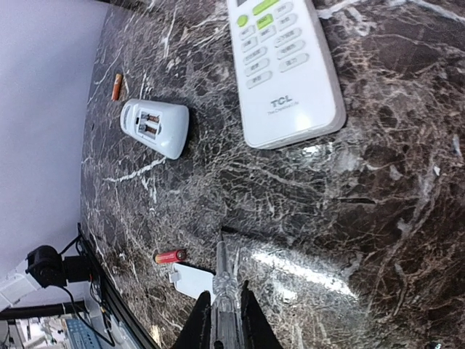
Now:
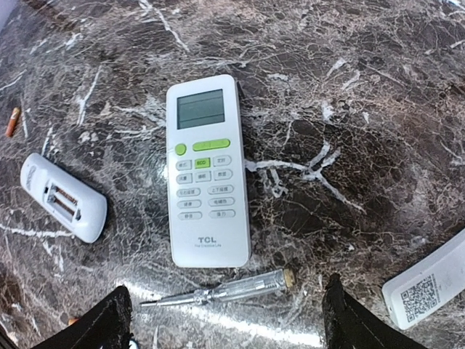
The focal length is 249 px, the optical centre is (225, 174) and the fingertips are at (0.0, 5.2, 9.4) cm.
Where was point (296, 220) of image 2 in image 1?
[399, 57]
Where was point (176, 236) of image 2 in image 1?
[246, 110]
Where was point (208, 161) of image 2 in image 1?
[270, 16]
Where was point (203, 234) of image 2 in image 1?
[276, 95]
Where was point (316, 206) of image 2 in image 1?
[419, 32]
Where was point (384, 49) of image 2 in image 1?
out of view
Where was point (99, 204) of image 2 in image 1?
[179, 112]
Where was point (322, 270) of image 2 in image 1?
[456, 127]
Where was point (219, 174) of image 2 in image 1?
[282, 22]
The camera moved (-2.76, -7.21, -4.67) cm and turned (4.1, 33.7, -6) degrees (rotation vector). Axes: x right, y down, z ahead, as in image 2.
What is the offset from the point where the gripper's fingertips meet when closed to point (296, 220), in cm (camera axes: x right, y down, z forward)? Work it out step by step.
Same point in image 1: (399, 57)
Lens distortion: too large to triangulate
Estimated depth ≈ 16.6 cm
Right of the camera ≈ 4.9 cm
Down from the camera ≈ 3.2 cm
Offset = (right, down, depth) − fingertips = (4.9, 3.2, 16.6) − (0.0, 5.2, 9.4) = (4.9, -2.0, 7.2) cm
Is that point where the fingertips would close? no
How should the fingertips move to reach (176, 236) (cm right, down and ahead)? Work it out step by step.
Same point in image 1: (246, 110)
Lens distortion: small
With the camera's turn undone = (246, 110) rotated by (-4.1, -33.7, 6) degrees = (96, 117)
Disparity in y = 117 − 236 = -119 px
Pixels from centre = 117 − 174 = -57 px
Depth = (focal length × move down − pixels from centre × move ahead) / disparity = (249 × (-7.21) − (-57) × (-4.67)) / (-119) = (-1795.29 − 266.19) / (-119) = -2061.48 / (-119) = 17.3 cm
Right of the camera ≈ -3.6 cm
Down from the camera ≈ 4.5 cm
Offset = (right, down, depth) − fingertips = (-3.6, 4.5, 17.3) − (0.0, 5.2, 9.4) = (-3.6, -0.7, 7.9) cm
Is that point where the fingertips would close? no
